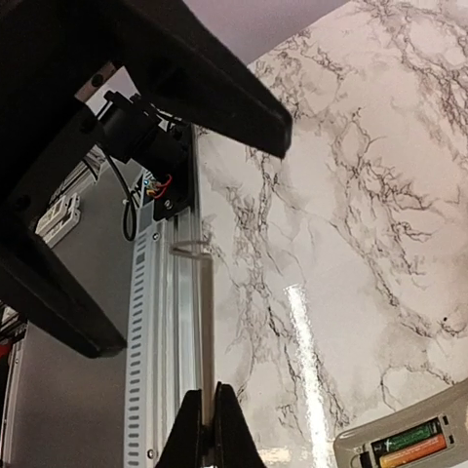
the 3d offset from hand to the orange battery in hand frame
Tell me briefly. Travel 13.2cm right, 8.8cm down and 0.5cm forward.
